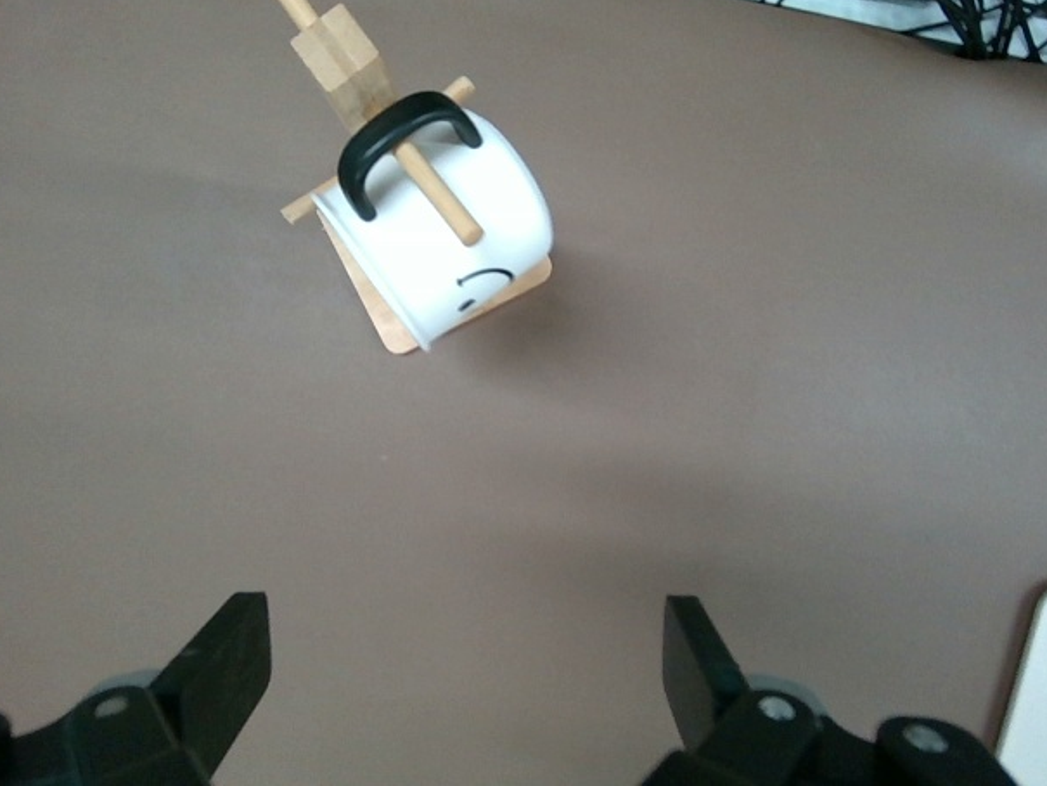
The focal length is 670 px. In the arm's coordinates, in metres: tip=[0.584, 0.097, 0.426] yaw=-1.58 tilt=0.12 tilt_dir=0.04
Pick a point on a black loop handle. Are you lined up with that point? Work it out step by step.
Black loop handle: at (421, 109)
Where the gripper would land: (502, 464)
Gap right in the picture ≈ -0.023 m
Gap up in the picture ≈ 0.173 m
Picture right, in the arm's axes = (cos(yaw), sin(yaw)) = (cos(-1.58), sin(-1.58)) = (-0.009, -1.000)
Picture up, in the arm's axes = (-sin(yaw), cos(yaw)) = (1.000, -0.009)
Move = gap right × picture right + gap up × picture up = -0.023 × (-0.009, -1.000) + 0.173 × (1.000, -0.009) = (0.173, 0.021) m
New position = tip + move = (0.584, 0.097) + (0.173, 0.021) = (0.757, 0.118) m
Distance to move = √(0.173² + 0.021²) = 0.174 m
Lined up (within 0.02 m)? 0.174 ≥ 0.02, so no
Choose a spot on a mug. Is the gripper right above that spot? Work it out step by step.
Mug: at (431, 279)
Where the gripper would land: (502, 464)
Gap right in the picture ≈ -0.024 m
Gap up in the picture ≈ 0.112 m
Picture right, in the arm's axes = (cos(yaw), sin(yaw)) = (cos(-1.58), sin(-1.58)) = (-0.009, -1.000)
Picture up, in the arm's axes = (-sin(yaw), cos(yaw)) = (1.000, -0.009)
Move = gap right × picture right + gap up × picture up = -0.024 × (-0.009, -1.000) + 0.112 × (1.000, -0.009) = (0.112, 0.023) m
New position = tip + move = (0.584, 0.097) + (0.112, 0.023) = (0.696, 0.120) m
Distance to move = √(0.112² + 0.023²) = 0.114 m
Lined up (within 0.02 m)? 0.114 ≥ 0.02, so no
